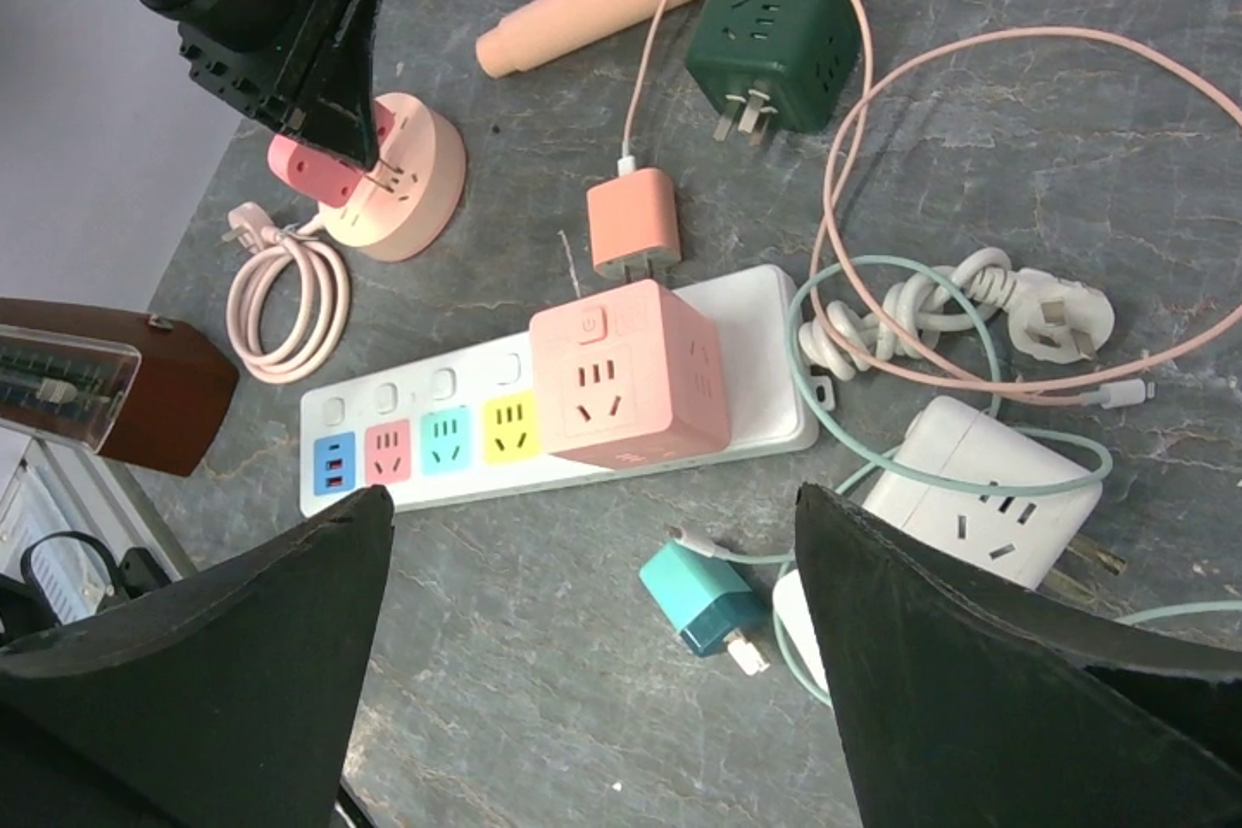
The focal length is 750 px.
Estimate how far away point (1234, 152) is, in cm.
27.1
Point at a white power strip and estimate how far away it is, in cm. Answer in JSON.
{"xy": [406, 423], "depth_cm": 40.9}
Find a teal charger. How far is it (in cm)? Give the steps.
Location: (711, 604)
Endpoints: (662, 549), (762, 668)
Size in the image = √((762 - 662)² + (668 - 549)²) = 155 px
Physical size ≈ 6.2 cm
Distance from the camera = focal length · physical size / size in the image = 750 · 6.2 / 155 = 30.0 cm
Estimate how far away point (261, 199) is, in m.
0.56
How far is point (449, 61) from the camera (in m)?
0.48
